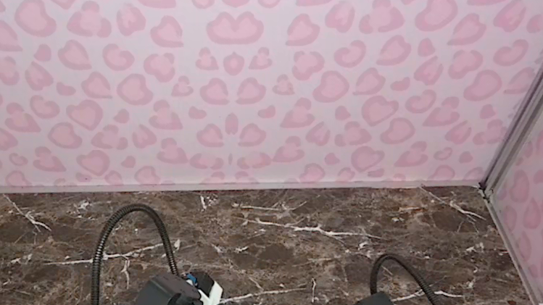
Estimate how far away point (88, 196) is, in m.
1.243
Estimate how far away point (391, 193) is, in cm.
124.0
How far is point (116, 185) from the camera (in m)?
1.275
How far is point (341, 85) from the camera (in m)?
1.084
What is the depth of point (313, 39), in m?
1.008
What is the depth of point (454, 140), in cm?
118.8
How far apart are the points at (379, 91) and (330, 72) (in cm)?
11.5
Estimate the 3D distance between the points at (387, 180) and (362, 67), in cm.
31.8
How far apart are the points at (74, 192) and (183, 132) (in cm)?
29.7
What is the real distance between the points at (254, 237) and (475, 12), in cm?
58.1
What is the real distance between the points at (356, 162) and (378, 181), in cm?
8.0
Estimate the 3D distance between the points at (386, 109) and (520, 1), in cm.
28.8
